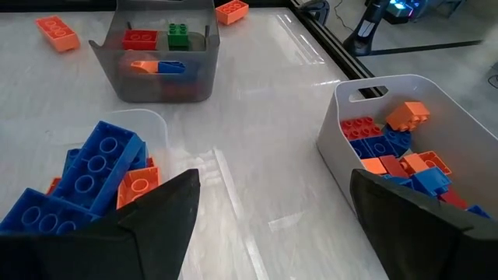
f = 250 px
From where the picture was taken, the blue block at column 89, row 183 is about 19 cm away.
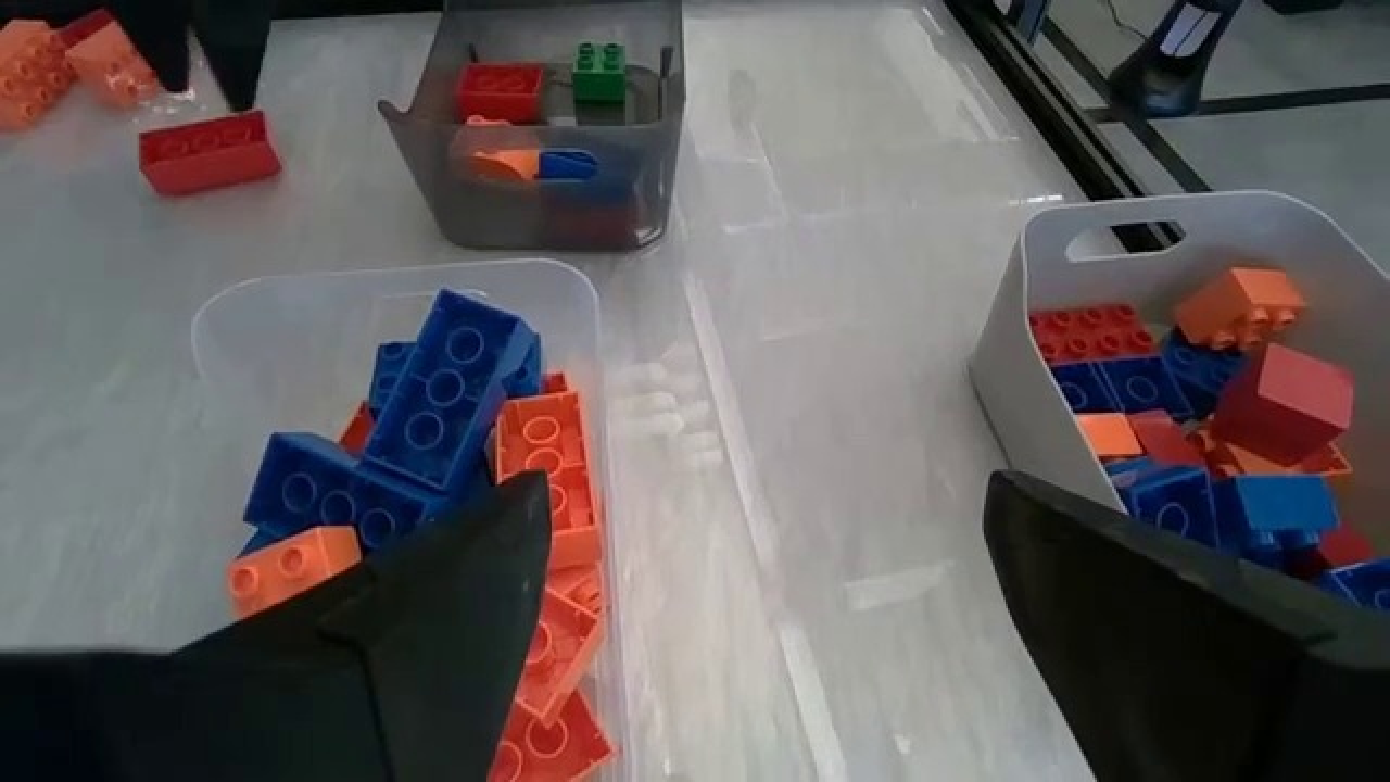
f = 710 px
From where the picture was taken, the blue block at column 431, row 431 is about 24 cm away.
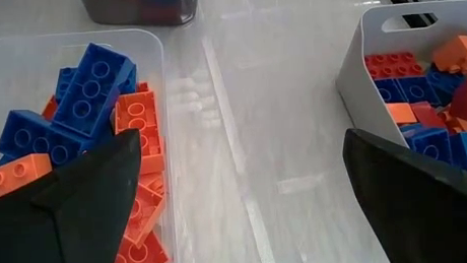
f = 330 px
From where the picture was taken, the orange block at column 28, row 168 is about 21 cm away.
